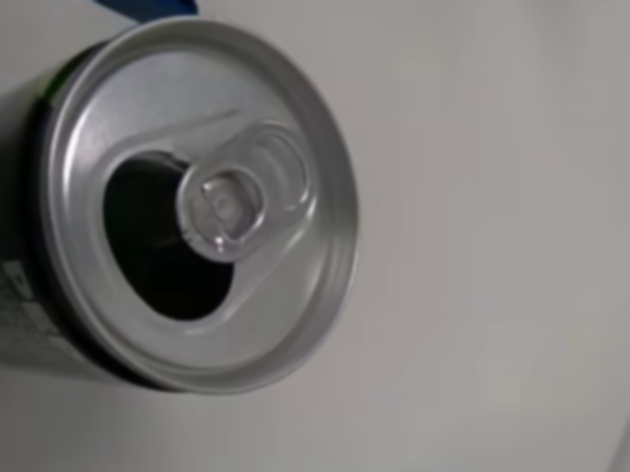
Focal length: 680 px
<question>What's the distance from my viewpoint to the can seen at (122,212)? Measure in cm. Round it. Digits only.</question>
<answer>9</answer>
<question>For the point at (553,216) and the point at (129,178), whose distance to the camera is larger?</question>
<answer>point at (553,216)</answer>
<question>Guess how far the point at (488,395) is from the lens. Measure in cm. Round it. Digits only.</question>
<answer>33</answer>
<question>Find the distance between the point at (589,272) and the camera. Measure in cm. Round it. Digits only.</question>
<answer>43</answer>
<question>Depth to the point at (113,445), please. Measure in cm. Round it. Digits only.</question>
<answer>19</answer>
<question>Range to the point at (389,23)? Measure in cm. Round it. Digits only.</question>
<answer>30</answer>
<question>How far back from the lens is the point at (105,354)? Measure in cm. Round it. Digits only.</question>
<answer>9</answer>
